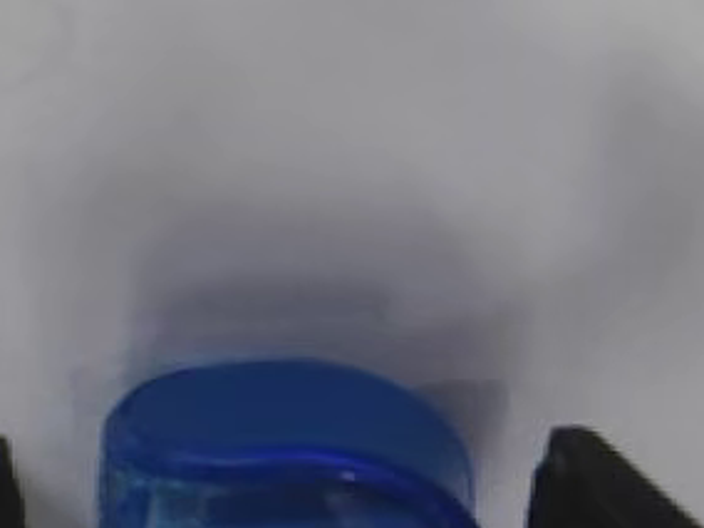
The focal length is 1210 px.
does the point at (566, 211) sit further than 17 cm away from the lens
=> no
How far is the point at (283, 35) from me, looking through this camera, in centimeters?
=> 11.7 cm
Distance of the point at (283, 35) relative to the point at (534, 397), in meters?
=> 0.049 m
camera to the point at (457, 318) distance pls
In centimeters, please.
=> 13.1 cm
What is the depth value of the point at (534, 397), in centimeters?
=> 13.6 cm
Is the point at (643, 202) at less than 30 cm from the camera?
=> yes
